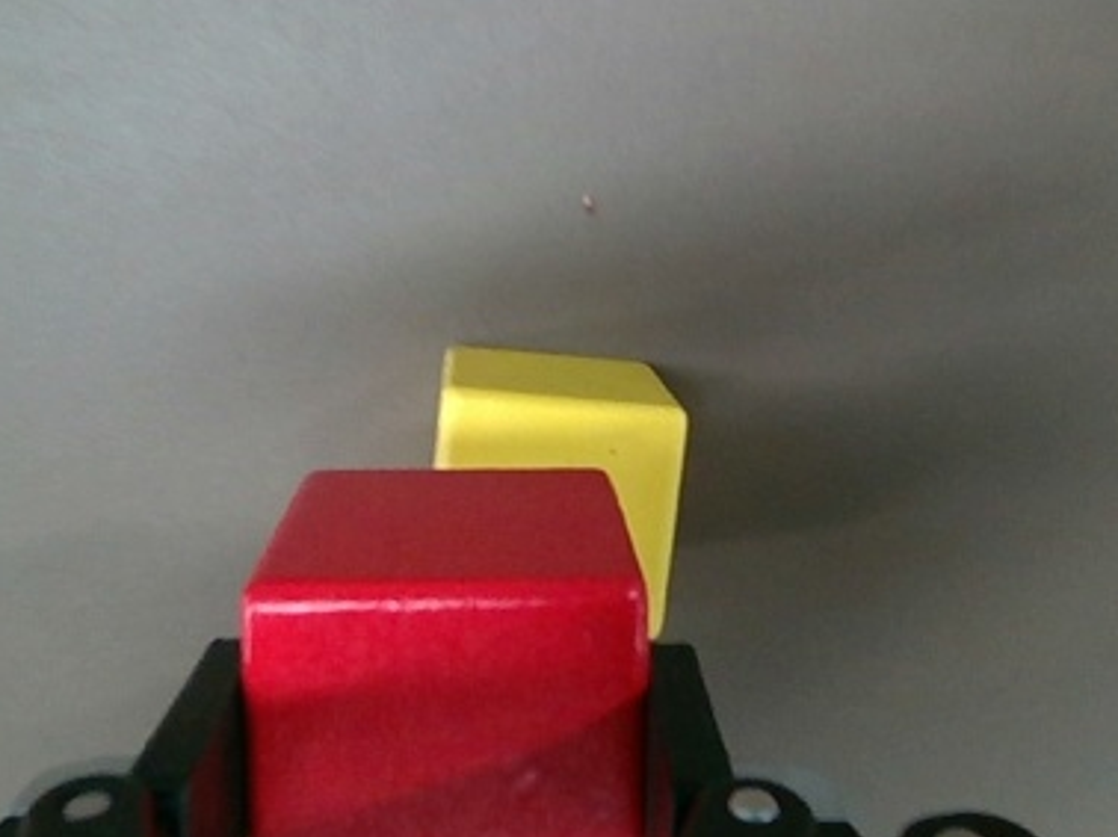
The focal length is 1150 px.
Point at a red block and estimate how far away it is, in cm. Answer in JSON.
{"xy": [445, 705], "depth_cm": 14.0}
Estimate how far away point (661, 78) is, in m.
0.272
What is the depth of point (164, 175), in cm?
26.8
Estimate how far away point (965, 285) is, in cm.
28.1
